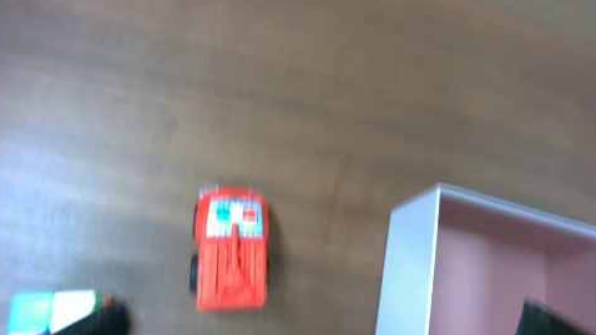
Q: checking depth order, the spot at (x=19, y=81) or the spot at (x=352, y=90) nearer the camera?
A: spot at (x=19, y=81)
Q: Now determine: the spot at (x=38, y=153) or the spot at (x=450, y=10), which is farther from the camera?
A: spot at (x=450, y=10)
Q: How far does the camera sit from the spot at (x=267, y=152)? Answer in mm. Digits only.
A: 397
Q: How far off is the spot at (x=453, y=52) from whoever took this picture? Answer in mm. Digits only.
A: 492
Q: For this image, determine the depth of the spot at (x=567, y=25). Answer in mm. Digits only.
A: 536
